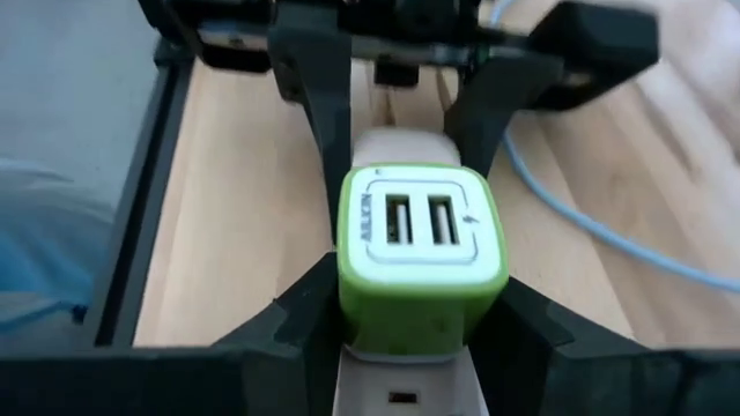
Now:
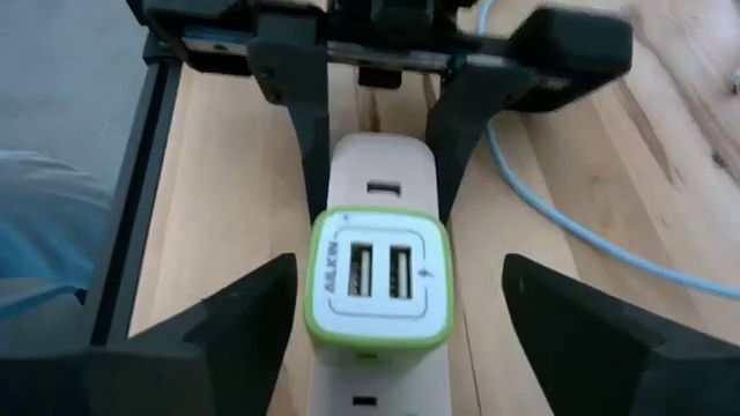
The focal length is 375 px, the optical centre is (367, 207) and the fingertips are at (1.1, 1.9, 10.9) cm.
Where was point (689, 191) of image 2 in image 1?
[712, 188]
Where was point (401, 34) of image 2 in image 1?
[425, 23]
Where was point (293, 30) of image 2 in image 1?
[314, 20]
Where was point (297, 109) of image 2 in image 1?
[317, 102]
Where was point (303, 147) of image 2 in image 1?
[323, 142]
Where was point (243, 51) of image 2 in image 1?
[261, 43]
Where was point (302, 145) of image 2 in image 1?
[322, 140]
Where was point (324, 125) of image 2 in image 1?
[346, 118]
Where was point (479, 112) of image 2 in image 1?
[504, 104]
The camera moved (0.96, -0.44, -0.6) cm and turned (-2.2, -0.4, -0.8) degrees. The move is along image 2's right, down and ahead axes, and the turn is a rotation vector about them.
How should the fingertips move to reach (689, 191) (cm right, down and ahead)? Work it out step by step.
Match in image 1: (712, 188)
Lens distortion: small
With the camera's turn undone = (712, 188) rotated by (2.2, 0.4, 0.8) degrees = (718, 178)
Disparity in x = 718 - 689 = 29 px
Pixels from centre = 718 - 367 = 351 px
Depth = (focal length · move right - pixels from centre · move ahead) / disparity = (375 · 0.96 - 351 · (-0.6)) / 29 = (360 - (-210.6)) / 29 = 570.6 / 29 = 19.7 cm
Right of the camera ≈ 17.2 cm
Down from the camera ≈ -0.8 cm
Offset = (right, down, depth) - fingertips = (17.2, -0.8, 19.7) - (1.1, 1.9, 10.9) = (16.1, -2.7, 8.8) cm
Between the fingers? no
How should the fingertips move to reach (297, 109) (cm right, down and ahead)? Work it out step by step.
Match in image 1: (317, 102)
Lens distortion: small
With the camera's turn undone = (317, 102) rotated by (2.2, 0.4, 0.8) degrees = (321, 86)
Disparity in x = 321 - 297 = 24 px
Pixels from centre = 321 - 367 = -46 px
Depth = (focal length · move right - pixels from centre · move ahead) / disparity = (375 · 0.96 - (-46) · (-0.6)) / 24 = (360 - 27.6) / 24 = 332.4 / 24 = 13.8 cm
Right of the camera = (x - centre x) · depth / focal length = (297 - 367) · 13.8 / 375 = -2.6 cm
Down from the camera = (y - centre y) · depth / focal length = (109 - 207) · 13.8 / 375 = -3.6 cm
Offset = (right, down, depth) - fingertips = (-2.6, -3.6, 13.8) - (1.1, 1.9, 10.9) = (-3.7, -5.5, 2.9) cm
Between the fingers? no
